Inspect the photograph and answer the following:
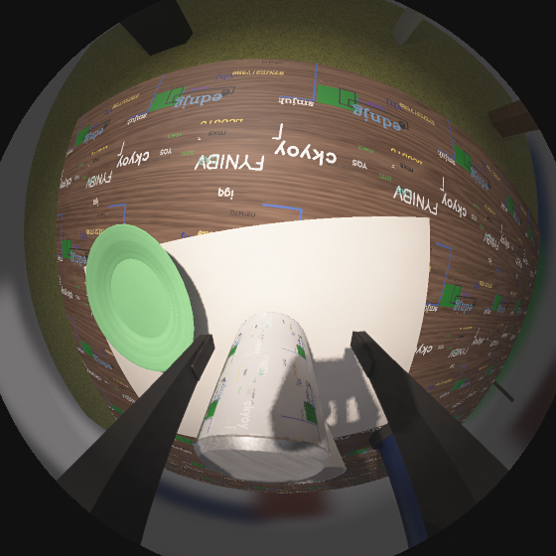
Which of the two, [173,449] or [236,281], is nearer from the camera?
[236,281]

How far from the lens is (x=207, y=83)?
0.109m

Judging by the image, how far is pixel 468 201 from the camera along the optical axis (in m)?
0.132

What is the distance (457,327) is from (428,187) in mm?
197

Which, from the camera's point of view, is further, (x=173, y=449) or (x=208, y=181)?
(x=173, y=449)

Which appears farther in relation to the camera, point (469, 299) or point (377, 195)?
point (469, 299)

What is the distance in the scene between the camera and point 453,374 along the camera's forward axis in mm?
200

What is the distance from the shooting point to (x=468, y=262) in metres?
0.152

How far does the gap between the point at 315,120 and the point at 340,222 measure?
99 mm

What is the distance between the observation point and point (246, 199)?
144 mm

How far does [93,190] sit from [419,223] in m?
0.376

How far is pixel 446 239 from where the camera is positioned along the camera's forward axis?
146 millimetres

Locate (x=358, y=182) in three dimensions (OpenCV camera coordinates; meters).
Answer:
(0.070, -0.083, 0.138)

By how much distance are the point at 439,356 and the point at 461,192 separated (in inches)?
8.96

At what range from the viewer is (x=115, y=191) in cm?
13.7

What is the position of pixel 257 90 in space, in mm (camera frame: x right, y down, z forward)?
(-20, -180, 115)

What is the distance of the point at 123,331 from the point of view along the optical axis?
167mm

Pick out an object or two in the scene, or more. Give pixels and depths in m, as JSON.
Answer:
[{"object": "can", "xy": [265, 407], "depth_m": 0.064}, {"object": "plate", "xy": [138, 298], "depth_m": 0.160}]
